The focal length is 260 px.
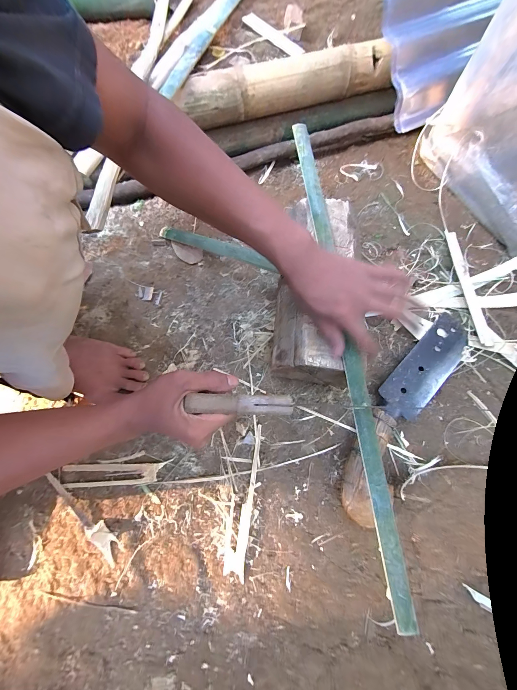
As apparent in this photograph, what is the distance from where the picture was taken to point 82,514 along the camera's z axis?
1.297 feet

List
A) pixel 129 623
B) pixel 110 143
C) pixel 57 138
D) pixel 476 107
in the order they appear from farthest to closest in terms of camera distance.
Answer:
pixel 476 107 > pixel 129 623 > pixel 110 143 > pixel 57 138

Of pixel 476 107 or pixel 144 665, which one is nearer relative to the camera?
pixel 144 665

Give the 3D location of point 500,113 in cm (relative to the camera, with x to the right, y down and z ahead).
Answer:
(40.2, -38.5, 44.0)

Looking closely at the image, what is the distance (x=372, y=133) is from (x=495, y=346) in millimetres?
566

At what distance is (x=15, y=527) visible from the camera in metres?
0.39

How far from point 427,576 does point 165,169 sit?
1.952 feet

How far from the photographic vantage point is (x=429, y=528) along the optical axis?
0.38 meters

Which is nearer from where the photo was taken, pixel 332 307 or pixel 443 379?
pixel 332 307

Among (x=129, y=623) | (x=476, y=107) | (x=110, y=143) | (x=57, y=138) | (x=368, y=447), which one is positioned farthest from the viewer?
(x=476, y=107)

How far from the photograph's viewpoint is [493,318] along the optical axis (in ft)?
1.57

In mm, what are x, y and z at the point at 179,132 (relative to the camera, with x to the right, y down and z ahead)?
(-71, -192, 239)

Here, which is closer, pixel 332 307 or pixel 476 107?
pixel 332 307

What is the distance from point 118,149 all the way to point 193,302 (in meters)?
0.28

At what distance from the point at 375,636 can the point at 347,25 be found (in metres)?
1.15

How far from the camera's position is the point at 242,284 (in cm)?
52.8

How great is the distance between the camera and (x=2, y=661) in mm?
350

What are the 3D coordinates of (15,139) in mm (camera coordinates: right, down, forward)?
(-125, -105, 136)

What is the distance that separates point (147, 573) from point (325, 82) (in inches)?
36.76

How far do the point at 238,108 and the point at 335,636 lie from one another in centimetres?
88.7

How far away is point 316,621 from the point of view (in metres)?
0.36

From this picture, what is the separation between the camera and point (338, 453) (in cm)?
41.7

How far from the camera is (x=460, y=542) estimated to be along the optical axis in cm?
37.1
